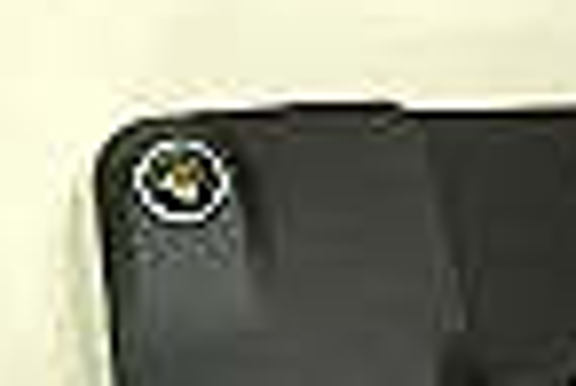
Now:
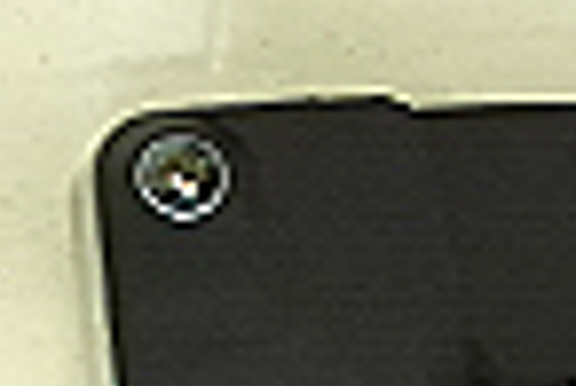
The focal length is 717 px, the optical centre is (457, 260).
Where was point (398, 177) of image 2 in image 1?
[396, 181]
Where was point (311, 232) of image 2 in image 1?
[309, 236]
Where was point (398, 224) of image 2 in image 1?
[396, 228]
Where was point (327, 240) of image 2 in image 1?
[325, 244]
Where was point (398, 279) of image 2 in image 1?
[396, 283]
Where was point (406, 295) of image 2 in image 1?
[404, 299]
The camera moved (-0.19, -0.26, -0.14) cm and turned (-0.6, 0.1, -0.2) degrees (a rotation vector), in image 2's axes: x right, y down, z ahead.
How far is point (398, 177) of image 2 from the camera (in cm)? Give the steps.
Same point in image 1: (396, 181)
Lens distortion: small
Corrected for the turn = (396, 181) rotated by (0.6, -0.1, 0.2) degrees = (395, 173)
Disparity in y = 173 - 177 = -4 px, too small to triangulate
Estimated depth ≈ 49.4 cm
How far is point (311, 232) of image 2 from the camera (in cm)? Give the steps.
Same point in image 1: (309, 236)
Lens distortion: small
Corrected for the turn = (309, 236) rotated by (0.6, -0.1, 0.2) degrees = (308, 228)
Disparity in y = 228 - 232 = -4 px, too small to triangulate
Estimated depth ≈ 46.7 cm
